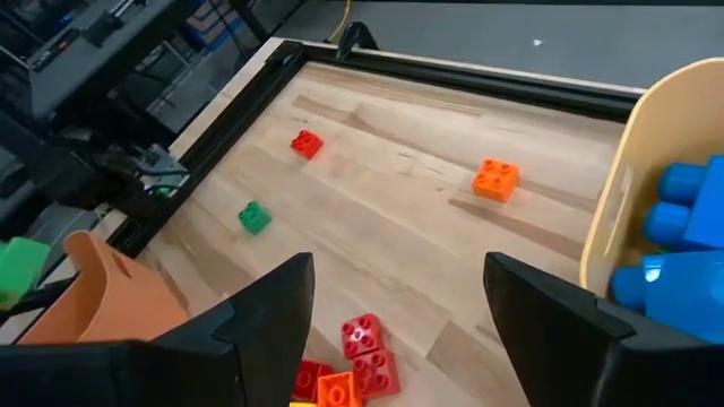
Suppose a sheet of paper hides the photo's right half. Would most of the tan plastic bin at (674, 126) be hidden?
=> yes
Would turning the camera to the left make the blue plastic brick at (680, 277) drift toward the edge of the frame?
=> yes
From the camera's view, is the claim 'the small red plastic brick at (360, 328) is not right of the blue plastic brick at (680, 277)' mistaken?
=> no
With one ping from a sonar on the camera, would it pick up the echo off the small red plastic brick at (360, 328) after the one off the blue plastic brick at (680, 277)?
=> yes
